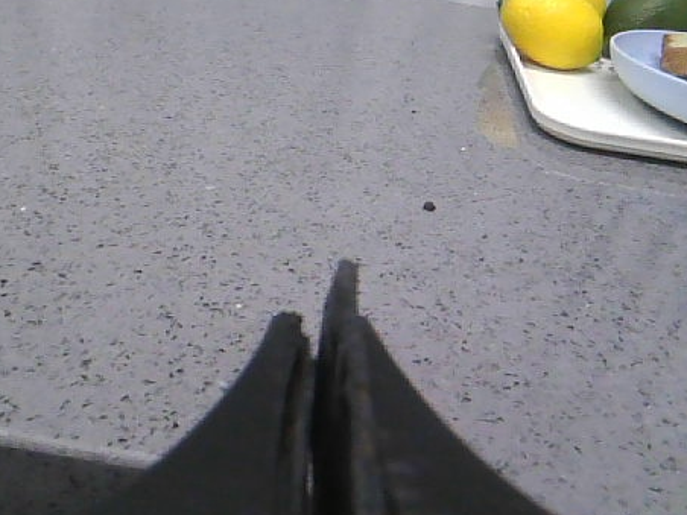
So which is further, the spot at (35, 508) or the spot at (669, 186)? The spot at (669, 186).
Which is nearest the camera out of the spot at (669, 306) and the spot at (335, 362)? The spot at (335, 362).
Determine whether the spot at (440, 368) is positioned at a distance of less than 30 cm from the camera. Yes.
